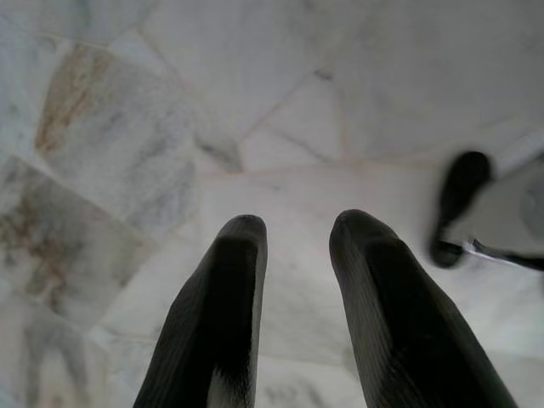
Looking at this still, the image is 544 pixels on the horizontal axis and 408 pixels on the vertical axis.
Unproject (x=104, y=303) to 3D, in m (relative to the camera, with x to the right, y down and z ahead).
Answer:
(-0.426, 0.254, 0.862)

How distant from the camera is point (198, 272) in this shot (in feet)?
0.251

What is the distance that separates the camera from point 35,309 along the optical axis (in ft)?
3.021

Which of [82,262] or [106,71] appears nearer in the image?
[106,71]

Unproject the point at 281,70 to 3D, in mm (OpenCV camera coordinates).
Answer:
(13, -249, 657)

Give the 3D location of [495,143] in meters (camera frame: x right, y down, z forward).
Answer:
(0.365, -0.098, 0.572)

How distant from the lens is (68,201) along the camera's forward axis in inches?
33.29

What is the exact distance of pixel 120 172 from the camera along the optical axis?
784mm

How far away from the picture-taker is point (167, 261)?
78.5cm

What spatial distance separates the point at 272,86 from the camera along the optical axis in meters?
0.664

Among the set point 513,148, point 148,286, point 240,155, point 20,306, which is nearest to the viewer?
point 513,148

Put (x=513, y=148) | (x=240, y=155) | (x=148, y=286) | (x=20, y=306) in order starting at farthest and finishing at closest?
(x=20, y=306) → (x=148, y=286) → (x=240, y=155) → (x=513, y=148)

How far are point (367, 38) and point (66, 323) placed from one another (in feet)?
3.198

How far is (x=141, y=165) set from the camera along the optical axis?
0.763m

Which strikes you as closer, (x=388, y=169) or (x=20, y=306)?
(x=388, y=169)

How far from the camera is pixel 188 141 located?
723 mm

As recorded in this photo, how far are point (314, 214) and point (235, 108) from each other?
0.262m

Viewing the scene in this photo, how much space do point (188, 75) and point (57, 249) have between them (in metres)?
0.561

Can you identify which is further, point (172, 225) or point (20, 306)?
point (20, 306)

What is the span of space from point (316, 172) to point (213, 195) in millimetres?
219

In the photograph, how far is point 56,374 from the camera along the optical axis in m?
0.935

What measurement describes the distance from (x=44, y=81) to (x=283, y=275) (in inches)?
28.31

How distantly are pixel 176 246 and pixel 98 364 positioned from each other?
42.0cm
